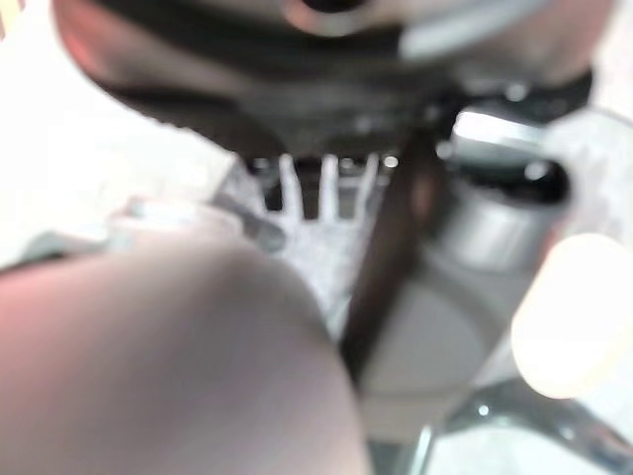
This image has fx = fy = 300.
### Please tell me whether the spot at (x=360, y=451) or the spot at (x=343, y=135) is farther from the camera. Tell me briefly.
The spot at (x=360, y=451), I'd say.

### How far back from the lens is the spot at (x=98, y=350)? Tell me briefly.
It's roughly 2.5 inches from the lens.

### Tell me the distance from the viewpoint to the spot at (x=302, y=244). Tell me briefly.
It's 23.5 inches away.

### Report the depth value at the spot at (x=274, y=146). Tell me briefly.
About 2.9 inches.

